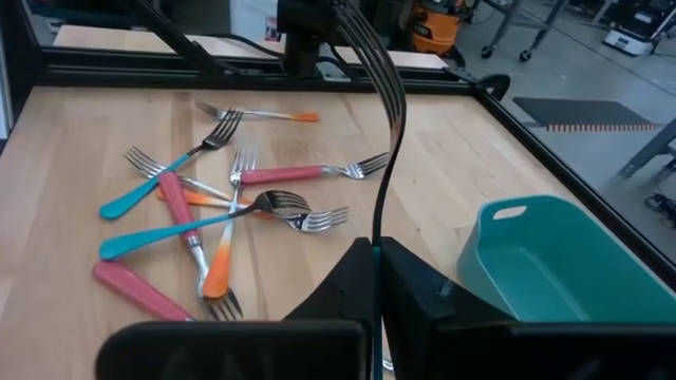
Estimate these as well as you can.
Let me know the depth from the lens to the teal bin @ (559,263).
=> around 37.5 cm
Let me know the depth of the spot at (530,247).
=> around 39.3 cm
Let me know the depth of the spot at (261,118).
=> around 47.6 cm
